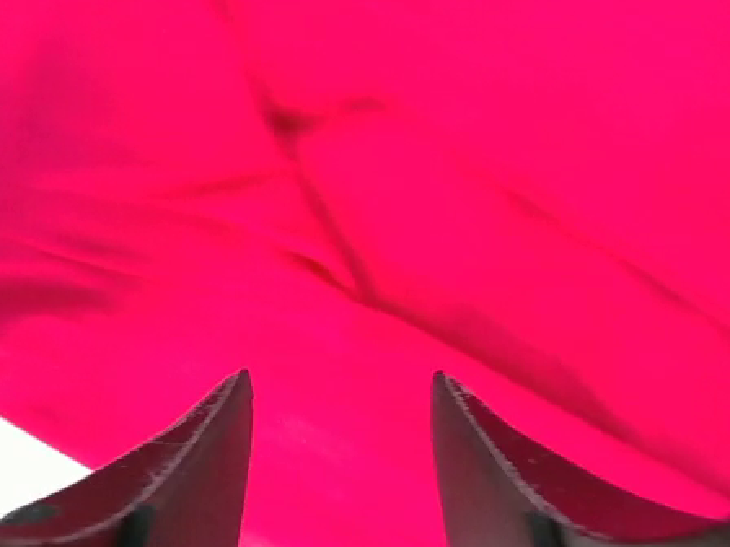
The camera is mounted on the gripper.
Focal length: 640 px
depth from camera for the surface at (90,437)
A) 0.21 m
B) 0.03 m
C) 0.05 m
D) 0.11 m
A
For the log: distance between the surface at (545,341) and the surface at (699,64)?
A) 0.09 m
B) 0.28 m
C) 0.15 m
A
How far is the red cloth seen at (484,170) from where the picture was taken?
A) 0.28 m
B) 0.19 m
B
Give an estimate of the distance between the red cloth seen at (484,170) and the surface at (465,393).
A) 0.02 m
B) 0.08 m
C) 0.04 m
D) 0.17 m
B
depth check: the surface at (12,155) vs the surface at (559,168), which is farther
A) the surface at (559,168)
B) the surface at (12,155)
B
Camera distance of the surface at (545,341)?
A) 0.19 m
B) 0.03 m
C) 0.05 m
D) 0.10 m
A
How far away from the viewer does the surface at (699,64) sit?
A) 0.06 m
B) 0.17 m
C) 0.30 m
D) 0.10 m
B
